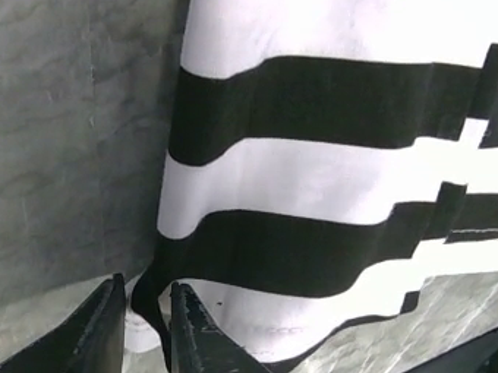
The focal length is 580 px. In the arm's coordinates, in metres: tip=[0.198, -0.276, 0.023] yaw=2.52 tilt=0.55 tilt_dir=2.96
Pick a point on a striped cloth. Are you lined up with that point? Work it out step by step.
Striped cloth: pixel (410, 38)
Spot straight below the gripper: (123, 260)
Offset right in the image ~ 0.066 m
Offset up in the image ~ 0.059 m
Image right, in the arm's axes = (cos(yaw), sin(yaw)) = (cos(2.52), sin(2.52)) = (-0.813, 0.582)
Image up, in the arm's axes = (-sin(yaw), cos(yaw)) = (-0.582, -0.813)
Move = offset right * image right + offset up * image up = 0.066 * (-0.813, 0.582) + 0.059 * (-0.582, -0.813) = (-0.088, -0.010) m
New position = tip + move = (0.198, -0.276) + (-0.088, -0.010) = (0.110, -0.286) m
Distance to move = sqrt((-0.088)**2 + (-0.010)**2) = 0.089 m
Lined up (within 0.02 m)? 0.089 >= 0.02, so no
